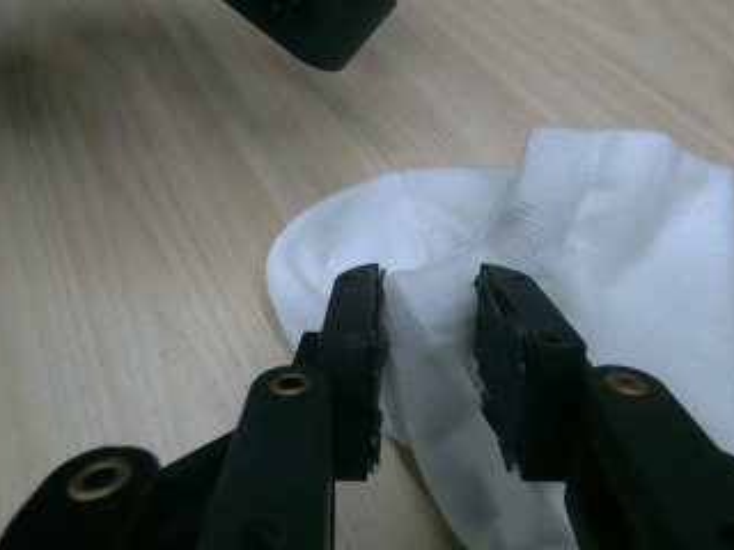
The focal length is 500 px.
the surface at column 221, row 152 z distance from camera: 0.153 metres
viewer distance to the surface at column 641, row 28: 0.161 metres
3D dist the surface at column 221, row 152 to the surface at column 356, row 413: 0.109 metres
